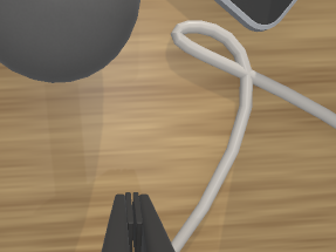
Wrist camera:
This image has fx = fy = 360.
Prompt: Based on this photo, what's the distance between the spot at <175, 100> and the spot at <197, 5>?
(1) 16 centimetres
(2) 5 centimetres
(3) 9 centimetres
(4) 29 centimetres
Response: 2

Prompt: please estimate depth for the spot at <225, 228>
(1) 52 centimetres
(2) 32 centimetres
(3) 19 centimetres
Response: 3

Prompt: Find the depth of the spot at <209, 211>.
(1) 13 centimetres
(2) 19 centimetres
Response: 2

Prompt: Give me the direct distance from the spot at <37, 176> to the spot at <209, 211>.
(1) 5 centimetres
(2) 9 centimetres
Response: 2

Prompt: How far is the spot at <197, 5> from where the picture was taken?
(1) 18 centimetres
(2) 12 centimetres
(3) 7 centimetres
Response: 1

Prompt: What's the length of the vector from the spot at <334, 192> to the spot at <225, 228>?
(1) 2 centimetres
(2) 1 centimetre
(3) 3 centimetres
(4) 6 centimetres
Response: 4

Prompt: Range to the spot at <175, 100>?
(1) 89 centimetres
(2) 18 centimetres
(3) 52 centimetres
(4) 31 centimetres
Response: 2

